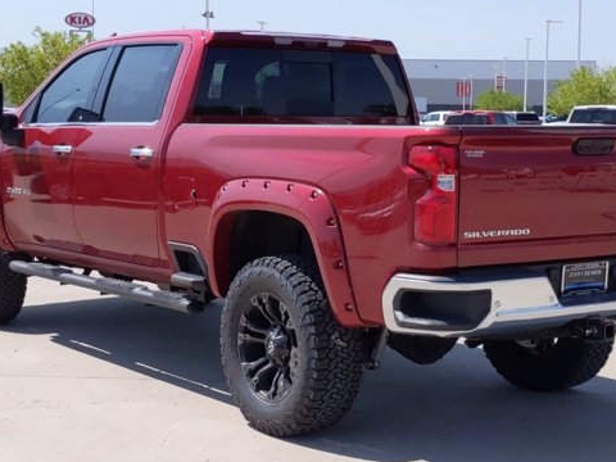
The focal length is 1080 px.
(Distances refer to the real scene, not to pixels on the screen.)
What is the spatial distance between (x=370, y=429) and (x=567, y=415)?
1.18 m

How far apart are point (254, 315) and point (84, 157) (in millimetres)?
1839

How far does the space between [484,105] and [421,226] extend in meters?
76.4

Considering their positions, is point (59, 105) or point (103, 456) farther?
point (59, 105)

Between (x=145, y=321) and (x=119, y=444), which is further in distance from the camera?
(x=145, y=321)

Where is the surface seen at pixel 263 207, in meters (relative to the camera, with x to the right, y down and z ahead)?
(-0.22, -0.12, 5.36)

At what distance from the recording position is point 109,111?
6.88m

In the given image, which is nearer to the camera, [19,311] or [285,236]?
[285,236]

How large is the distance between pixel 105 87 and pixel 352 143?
2611 millimetres

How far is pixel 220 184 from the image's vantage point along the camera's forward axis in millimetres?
5672

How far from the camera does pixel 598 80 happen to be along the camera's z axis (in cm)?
5692

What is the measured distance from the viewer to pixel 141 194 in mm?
6297

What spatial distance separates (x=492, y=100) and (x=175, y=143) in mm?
74898

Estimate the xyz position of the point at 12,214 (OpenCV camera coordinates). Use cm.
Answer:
(-208, -11, 765)

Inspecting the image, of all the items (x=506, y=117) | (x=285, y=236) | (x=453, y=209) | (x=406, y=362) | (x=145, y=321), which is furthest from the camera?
(x=506, y=117)

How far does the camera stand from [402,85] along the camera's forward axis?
726 centimetres

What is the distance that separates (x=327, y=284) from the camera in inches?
198

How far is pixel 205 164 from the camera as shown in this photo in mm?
5768

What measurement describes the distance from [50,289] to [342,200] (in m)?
5.69

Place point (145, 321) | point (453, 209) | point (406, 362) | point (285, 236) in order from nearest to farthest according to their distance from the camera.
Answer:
point (453, 209), point (285, 236), point (406, 362), point (145, 321)

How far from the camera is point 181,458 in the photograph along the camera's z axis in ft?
17.0

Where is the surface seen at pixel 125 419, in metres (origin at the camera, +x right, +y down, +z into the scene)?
(-0.98, 1.01, 5.84)

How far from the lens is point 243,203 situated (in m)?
5.48
